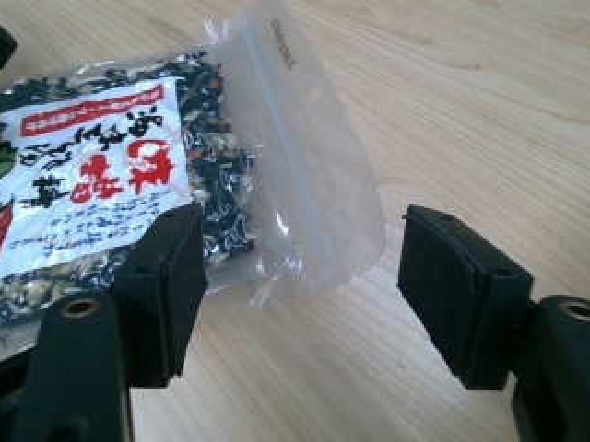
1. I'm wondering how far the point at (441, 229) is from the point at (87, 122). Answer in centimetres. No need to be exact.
18 centimetres
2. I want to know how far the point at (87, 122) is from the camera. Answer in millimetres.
195 millimetres
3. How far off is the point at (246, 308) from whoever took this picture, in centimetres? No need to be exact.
17 centimetres
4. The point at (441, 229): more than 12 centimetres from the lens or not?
nope
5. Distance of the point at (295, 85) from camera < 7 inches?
nope
